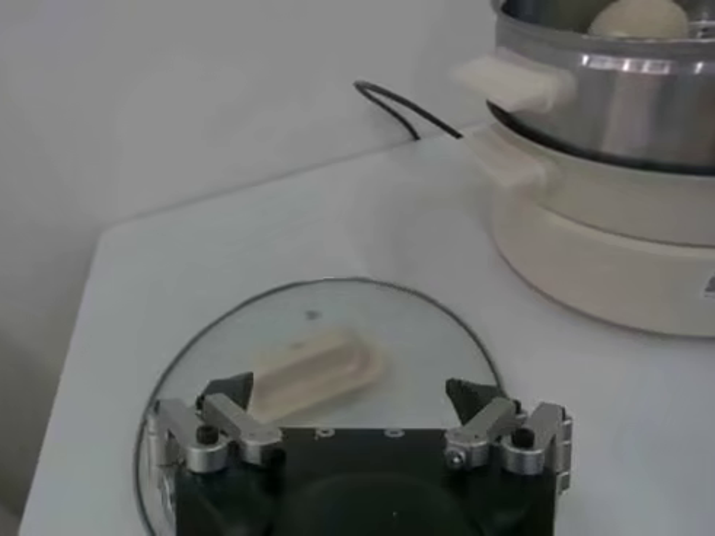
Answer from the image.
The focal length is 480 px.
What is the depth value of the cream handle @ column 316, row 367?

Depth: 34.4cm.

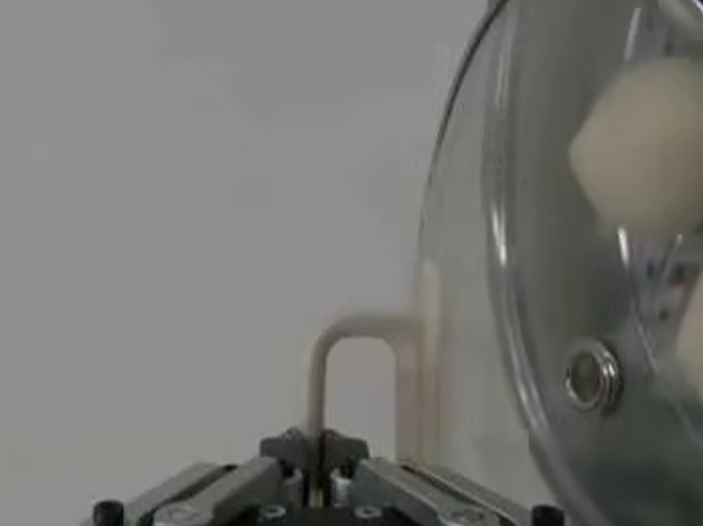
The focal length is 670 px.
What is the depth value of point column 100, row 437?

Depth: 50.9cm.

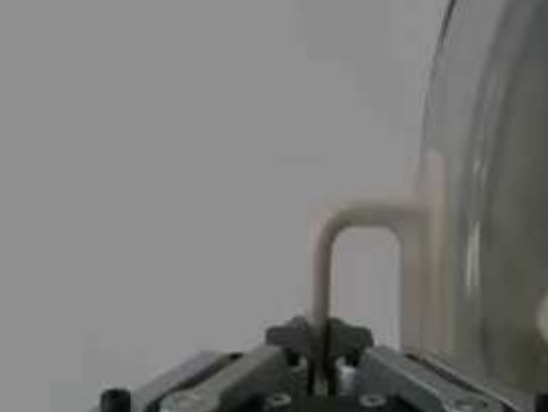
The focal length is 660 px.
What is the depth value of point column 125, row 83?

Depth: 55.0cm.

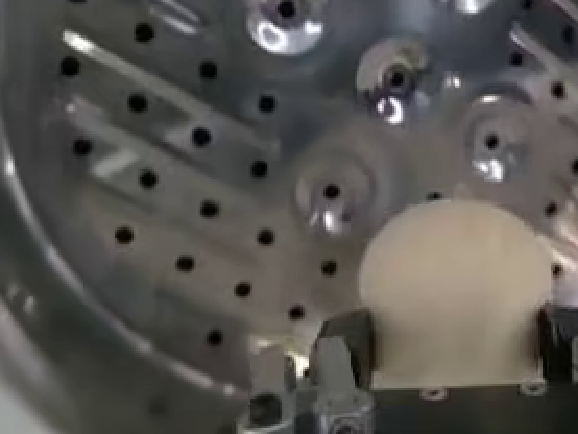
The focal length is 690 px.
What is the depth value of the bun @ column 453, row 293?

Depth: 21.6cm.

